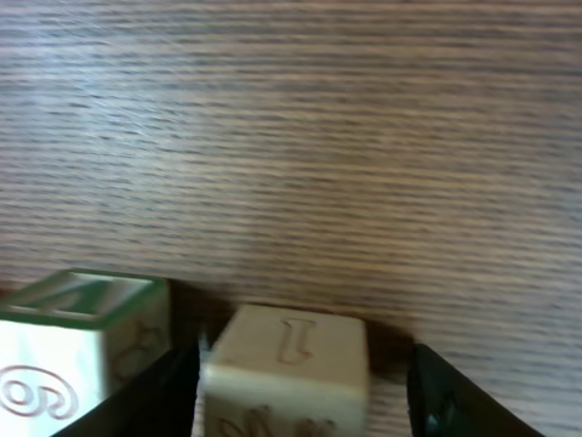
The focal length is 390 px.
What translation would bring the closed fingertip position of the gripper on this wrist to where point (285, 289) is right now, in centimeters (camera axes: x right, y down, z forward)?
(-0.4, -1.7, 0.4)

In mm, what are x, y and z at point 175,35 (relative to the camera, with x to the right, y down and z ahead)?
(-27, -42, 91)

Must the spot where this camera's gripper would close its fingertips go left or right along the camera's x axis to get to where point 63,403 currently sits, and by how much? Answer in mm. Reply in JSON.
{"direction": "left", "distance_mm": 48}

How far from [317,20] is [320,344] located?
0.070m

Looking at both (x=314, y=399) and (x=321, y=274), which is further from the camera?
(x=321, y=274)

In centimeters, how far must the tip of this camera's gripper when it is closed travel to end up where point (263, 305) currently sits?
1.7

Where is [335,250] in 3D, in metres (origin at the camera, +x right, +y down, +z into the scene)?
(0.011, 0.008, 0.095)

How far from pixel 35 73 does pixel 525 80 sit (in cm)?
11.4

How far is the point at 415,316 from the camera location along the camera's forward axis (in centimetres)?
9.5

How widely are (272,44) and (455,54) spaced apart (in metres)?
0.040

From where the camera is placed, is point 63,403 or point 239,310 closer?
point 63,403

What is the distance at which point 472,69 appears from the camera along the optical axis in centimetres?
8.3

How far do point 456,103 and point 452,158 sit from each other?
12 millimetres

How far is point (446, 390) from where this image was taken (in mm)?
69

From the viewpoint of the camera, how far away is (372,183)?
91mm

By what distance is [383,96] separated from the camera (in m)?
0.086

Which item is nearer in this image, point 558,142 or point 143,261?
point 558,142

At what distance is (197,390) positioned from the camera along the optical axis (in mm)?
96

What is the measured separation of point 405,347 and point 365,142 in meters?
0.051

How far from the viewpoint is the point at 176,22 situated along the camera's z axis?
0.090 meters

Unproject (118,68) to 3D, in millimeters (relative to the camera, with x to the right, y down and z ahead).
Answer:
(-41, -36, 95)

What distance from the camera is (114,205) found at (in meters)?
0.102

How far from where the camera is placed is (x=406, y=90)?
8.5 centimetres

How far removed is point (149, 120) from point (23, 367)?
0.059 metres
